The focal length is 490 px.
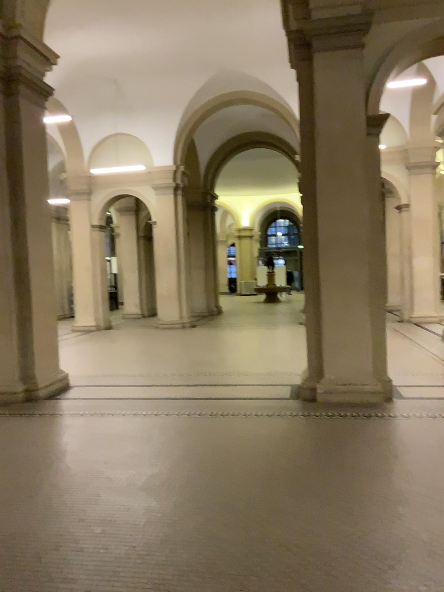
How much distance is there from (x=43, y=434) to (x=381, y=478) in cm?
307

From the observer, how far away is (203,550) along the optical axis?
2666mm

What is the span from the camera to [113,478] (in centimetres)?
365

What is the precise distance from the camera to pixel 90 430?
477cm

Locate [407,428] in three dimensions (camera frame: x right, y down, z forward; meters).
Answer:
(1.74, 1.29, 4.61)

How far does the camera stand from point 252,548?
2674 mm

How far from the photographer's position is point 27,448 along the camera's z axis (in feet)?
14.3

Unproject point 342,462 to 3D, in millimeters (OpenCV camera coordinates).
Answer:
(942, 1344, 3830)

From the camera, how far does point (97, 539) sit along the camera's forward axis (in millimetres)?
2822

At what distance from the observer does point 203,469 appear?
376 cm

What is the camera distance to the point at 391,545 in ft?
8.71

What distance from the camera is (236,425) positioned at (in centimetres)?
482

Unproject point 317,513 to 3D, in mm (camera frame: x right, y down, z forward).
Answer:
(588, 1375, 3027)

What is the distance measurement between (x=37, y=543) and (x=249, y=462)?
1.67 meters
